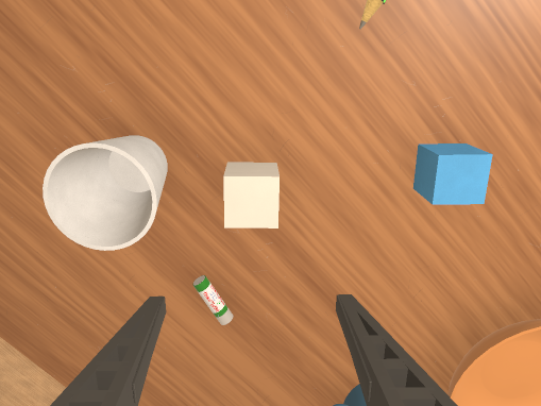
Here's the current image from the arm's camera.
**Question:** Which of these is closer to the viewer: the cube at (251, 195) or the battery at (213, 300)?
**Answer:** The cube

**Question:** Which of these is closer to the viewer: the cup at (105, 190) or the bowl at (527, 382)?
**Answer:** The cup

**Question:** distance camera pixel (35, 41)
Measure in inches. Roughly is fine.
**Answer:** 12 inches

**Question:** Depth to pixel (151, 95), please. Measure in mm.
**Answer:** 313 millimeters

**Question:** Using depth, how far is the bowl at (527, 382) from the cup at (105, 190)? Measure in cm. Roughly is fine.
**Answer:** 45 centimeters

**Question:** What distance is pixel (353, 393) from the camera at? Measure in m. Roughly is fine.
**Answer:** 0.42 meters

